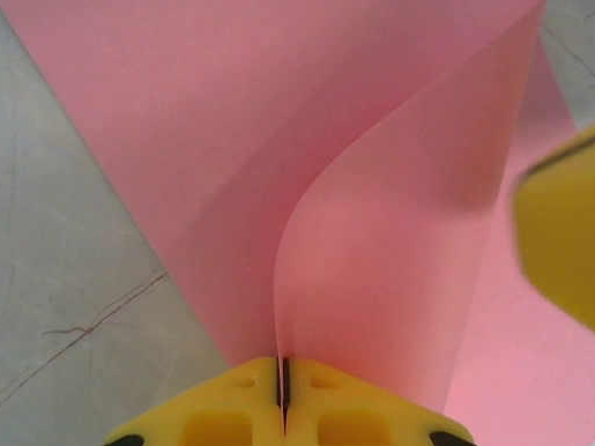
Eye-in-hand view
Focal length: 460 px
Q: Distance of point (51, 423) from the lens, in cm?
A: 8.6
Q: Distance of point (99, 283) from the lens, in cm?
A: 8.5
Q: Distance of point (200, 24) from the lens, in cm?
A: 8.4
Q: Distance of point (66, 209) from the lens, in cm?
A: 8.2
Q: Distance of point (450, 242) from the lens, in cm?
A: 10.0
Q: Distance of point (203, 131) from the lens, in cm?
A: 8.6
